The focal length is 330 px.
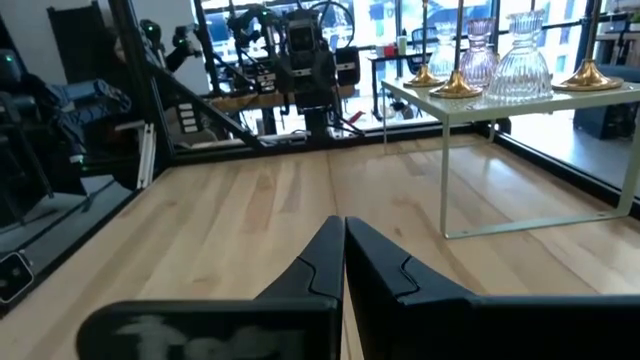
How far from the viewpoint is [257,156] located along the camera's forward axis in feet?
2.500

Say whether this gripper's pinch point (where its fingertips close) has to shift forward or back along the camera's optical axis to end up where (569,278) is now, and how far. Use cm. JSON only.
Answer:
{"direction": "forward", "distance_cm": 20.2}

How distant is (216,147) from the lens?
2.608ft

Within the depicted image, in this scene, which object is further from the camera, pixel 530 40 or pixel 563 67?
pixel 563 67

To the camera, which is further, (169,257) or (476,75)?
(476,75)

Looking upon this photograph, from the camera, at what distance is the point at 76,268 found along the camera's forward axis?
418 millimetres

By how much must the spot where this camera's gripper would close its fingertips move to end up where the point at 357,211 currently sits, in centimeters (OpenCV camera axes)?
(4.6, 3.0, 36.8)

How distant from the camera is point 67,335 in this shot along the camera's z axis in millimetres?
313

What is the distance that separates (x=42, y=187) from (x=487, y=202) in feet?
2.958

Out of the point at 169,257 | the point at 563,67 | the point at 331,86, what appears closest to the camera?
the point at 169,257

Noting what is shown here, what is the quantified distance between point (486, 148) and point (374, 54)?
9.553 ft

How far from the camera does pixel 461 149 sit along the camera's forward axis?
663 mm

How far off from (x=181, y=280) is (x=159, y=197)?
28.4cm

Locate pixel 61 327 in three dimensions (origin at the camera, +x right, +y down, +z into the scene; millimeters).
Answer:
(-258, 150, 324)

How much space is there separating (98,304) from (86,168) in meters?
0.548

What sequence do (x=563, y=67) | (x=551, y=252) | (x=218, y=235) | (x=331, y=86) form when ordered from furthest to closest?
(x=563, y=67)
(x=331, y=86)
(x=218, y=235)
(x=551, y=252)

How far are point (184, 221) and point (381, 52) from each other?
126.62 inches

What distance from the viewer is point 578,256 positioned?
0.337 metres

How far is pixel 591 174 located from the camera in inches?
18.19

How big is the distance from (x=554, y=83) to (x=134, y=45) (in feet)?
2.377

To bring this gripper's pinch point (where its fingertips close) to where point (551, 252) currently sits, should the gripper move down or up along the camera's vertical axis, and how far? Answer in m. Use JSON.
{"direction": "down", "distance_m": 0.062}

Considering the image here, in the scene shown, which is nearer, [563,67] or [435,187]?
[435,187]

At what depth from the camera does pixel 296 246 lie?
1.353ft

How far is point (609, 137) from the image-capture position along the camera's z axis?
2.816 metres

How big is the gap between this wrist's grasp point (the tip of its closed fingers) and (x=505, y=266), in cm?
30.2

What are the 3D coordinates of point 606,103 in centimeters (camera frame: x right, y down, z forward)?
(30.5, -7.9, 34.2)

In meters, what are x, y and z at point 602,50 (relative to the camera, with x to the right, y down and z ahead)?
(2.673, -1.201, 3.035)
